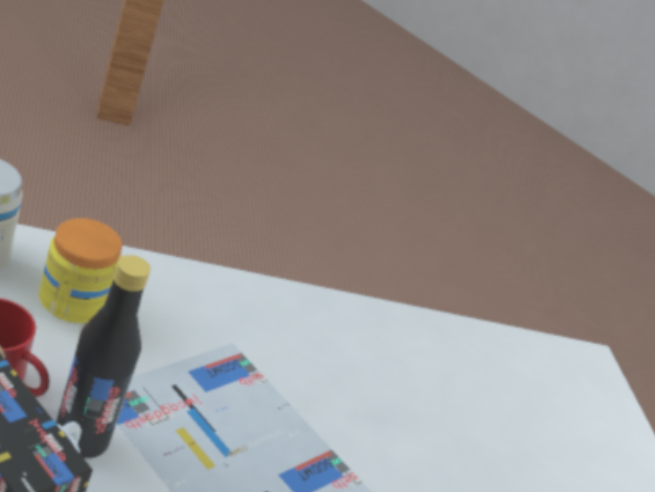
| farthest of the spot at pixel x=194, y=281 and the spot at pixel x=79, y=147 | The spot at pixel x=79, y=147 |
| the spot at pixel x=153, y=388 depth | 1.05 m |
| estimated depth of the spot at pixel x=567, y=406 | 1.31 m |
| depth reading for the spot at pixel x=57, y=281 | 1.05 m |
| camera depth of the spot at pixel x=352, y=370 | 1.20 m |
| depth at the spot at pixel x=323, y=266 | 2.65 m |
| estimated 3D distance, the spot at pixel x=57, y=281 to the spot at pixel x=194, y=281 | 0.23 m |
